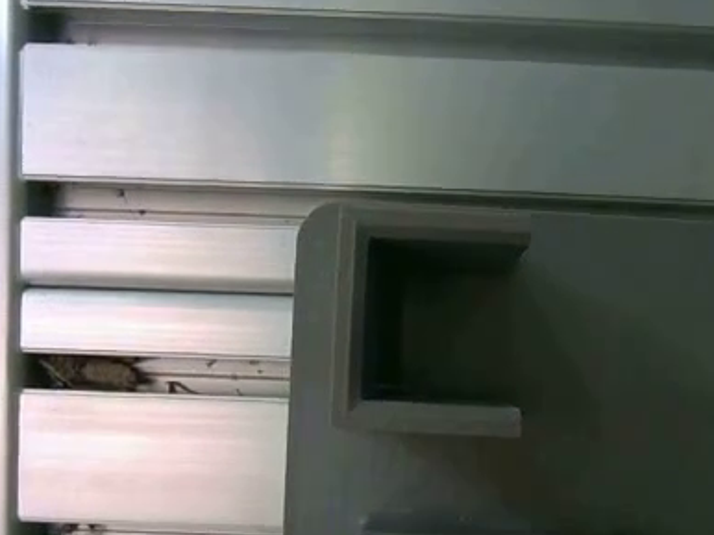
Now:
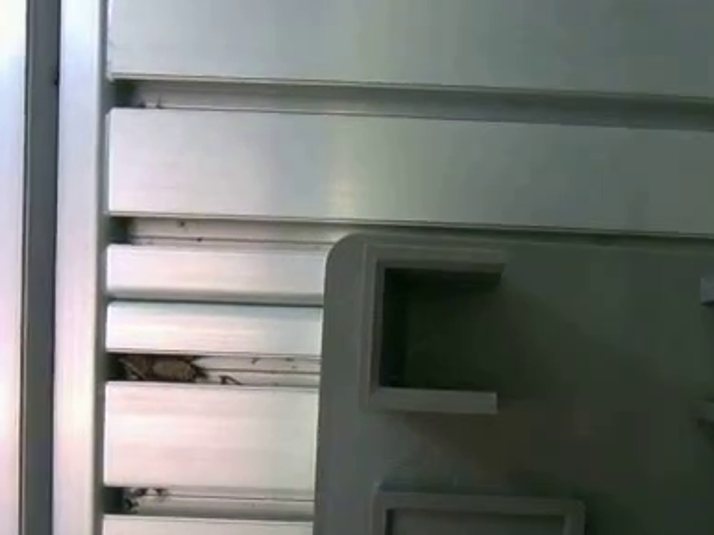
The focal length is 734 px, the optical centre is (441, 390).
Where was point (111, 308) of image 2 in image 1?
[27, 297]
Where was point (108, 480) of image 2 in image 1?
[24, 513]
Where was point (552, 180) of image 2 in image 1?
[585, 136]
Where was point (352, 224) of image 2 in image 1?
[332, 191]
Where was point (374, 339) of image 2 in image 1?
[356, 336]
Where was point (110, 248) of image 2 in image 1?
[24, 222]
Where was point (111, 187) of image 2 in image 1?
[26, 144]
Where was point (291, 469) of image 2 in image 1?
[256, 500]
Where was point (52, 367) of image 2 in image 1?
out of view
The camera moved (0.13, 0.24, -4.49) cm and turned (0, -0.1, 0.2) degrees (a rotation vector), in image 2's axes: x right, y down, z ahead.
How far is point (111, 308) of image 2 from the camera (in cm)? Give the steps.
In image 1: (27, 297)
Lens distortion: small
Without the rotation = (27, 297) rotated by (0, 0.1, -0.2) degrees = (28, 299)
Shift in x = 28 - 111 = -83 px
Pixels from centre = 28 - 441 = -413 px
Depth = (focal length * move right - pixels from centre * move ahead) / shift = (734 * 0.13 - (-413) * (-4.49)) / (-83) = (95.42 - 1854.37) / (-83) = -1758.95 / (-83) = 21.2 cm
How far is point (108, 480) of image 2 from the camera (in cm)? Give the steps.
In image 1: (24, 513)
Lens distortion: small
Without the rotation = (24, 513) rotated by (0, 0.1, -0.2) degrees = (26, 514)
Shift in x = 26 - 108 = -82 px
Pixels from centre = 26 - 441 = -415 px
Depth = (focal length * move right - pixels from centre * move ahead) / shift = (734 * 0.13 - (-415) * (-4.49)) / (-82) = (95.42 - 1863.35) / (-82) = -1767.93 / (-82) = 21.6 cm
